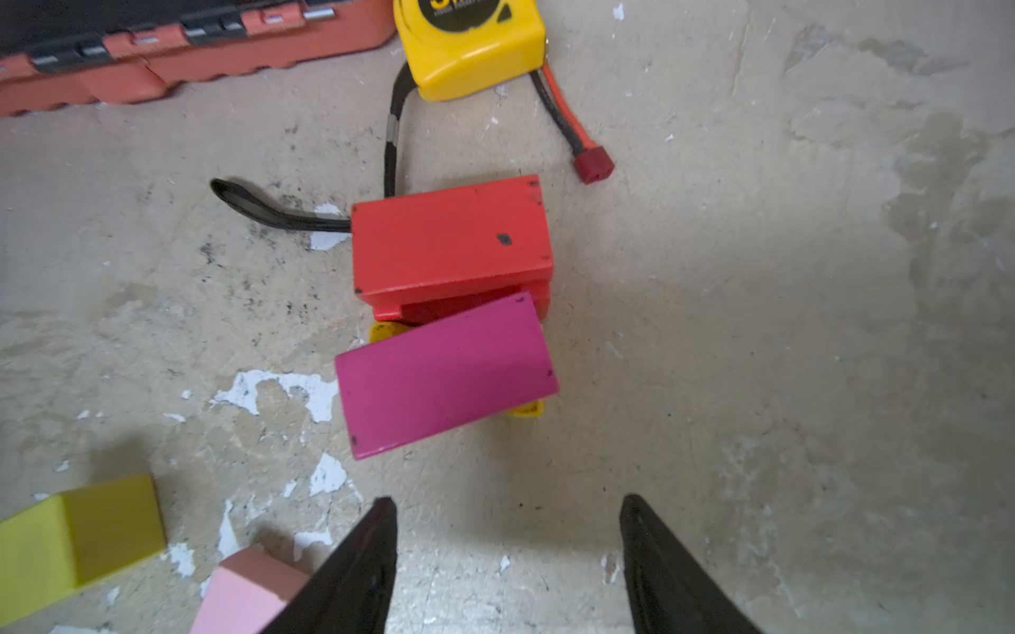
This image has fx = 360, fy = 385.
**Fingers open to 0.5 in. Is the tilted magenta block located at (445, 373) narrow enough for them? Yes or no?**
no

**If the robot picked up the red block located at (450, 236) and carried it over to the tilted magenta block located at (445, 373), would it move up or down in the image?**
down

